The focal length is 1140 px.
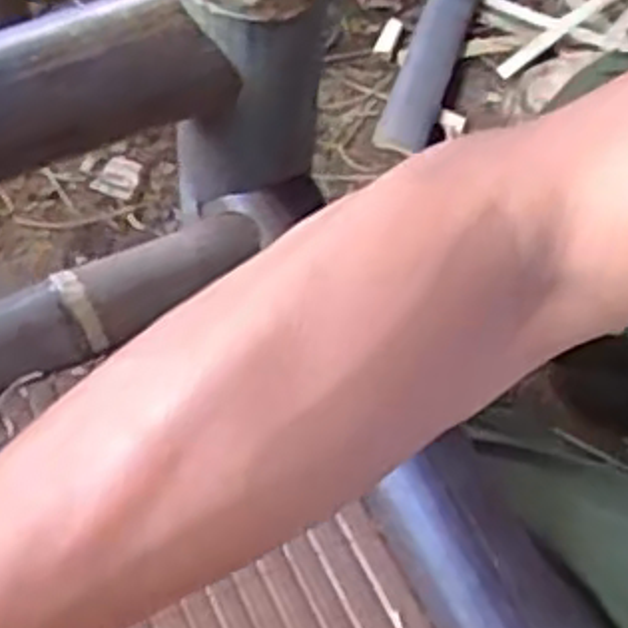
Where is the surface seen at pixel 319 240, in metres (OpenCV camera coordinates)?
(0.001, -0.020, 0.308)

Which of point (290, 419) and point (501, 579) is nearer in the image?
point (290, 419)

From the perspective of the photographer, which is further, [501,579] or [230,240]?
[230,240]

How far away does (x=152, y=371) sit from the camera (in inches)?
11.84

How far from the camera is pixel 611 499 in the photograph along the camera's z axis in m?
0.595

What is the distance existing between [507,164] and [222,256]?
0.982 feet

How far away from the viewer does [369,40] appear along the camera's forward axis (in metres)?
1.075

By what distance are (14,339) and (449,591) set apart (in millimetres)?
236

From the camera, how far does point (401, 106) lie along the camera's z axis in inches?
41.04

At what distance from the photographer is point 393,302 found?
0.965 ft

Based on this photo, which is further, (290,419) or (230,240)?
(230,240)

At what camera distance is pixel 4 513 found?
0.288 meters

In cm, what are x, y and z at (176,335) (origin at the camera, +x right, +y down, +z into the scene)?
(-3.7, 0.6, 30.6)

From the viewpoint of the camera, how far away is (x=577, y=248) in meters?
0.294

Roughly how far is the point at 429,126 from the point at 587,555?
22.24 inches

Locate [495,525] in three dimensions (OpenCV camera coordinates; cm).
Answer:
(8.3, 9.7, 53.2)

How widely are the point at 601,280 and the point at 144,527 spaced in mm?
133

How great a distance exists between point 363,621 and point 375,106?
2.069 ft

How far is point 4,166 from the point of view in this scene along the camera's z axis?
1.635ft

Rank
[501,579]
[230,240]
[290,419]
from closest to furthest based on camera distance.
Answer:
[290,419], [501,579], [230,240]

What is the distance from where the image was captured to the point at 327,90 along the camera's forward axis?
1.044 meters

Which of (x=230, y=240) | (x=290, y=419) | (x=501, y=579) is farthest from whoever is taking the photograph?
(x=230, y=240)

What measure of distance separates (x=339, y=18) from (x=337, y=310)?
0.828 metres
